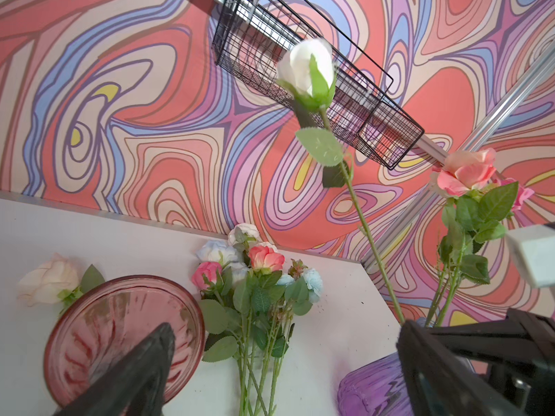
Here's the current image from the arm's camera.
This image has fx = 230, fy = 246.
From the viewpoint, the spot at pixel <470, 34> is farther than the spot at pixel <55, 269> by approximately 20.5 centimeters.
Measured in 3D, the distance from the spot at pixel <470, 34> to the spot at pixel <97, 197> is 92.9 centimeters.
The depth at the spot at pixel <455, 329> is 18.1 centimeters.
